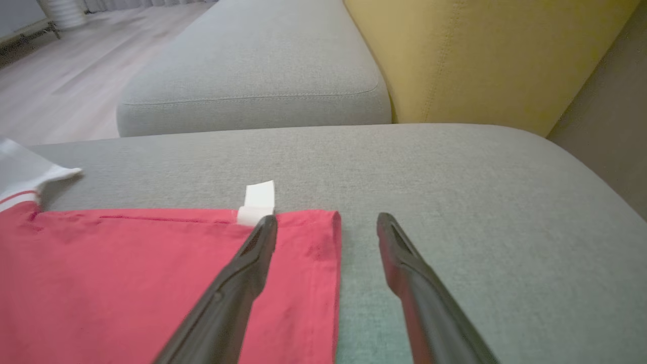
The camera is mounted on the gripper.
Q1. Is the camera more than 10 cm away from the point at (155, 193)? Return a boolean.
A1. True

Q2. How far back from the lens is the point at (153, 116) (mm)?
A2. 461

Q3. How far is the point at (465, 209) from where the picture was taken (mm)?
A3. 216

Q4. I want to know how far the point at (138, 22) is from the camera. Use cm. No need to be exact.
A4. 228

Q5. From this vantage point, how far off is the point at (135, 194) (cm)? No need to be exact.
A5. 23

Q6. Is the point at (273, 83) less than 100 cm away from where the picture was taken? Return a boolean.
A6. True

